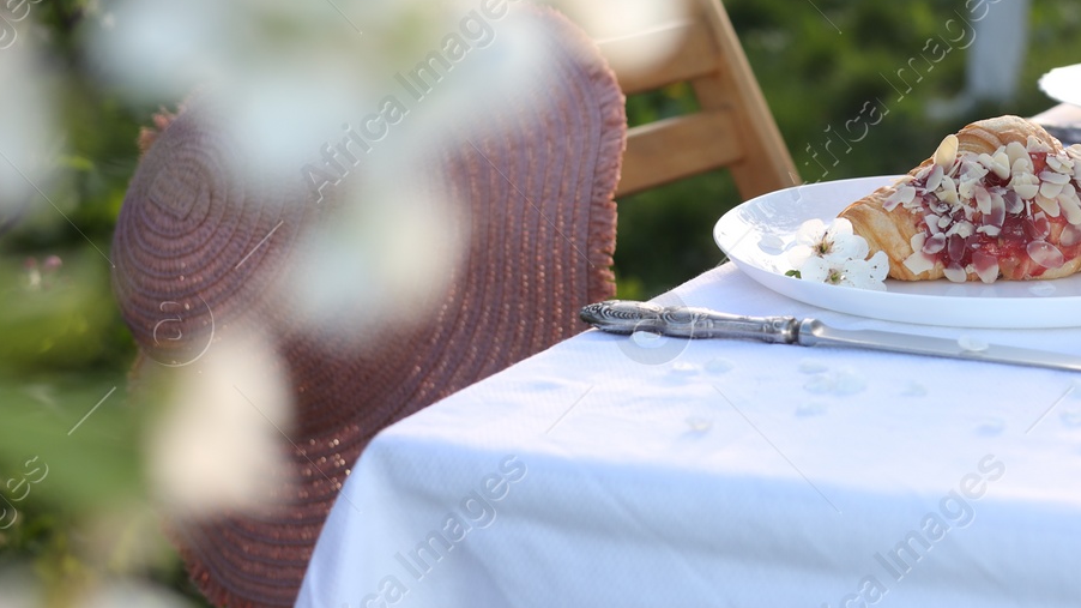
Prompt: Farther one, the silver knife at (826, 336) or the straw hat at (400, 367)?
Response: The straw hat is more distant.

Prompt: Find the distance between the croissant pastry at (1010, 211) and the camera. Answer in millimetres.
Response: Close to 1055 mm.

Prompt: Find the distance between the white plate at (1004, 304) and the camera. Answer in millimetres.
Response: 997 mm, roughly.

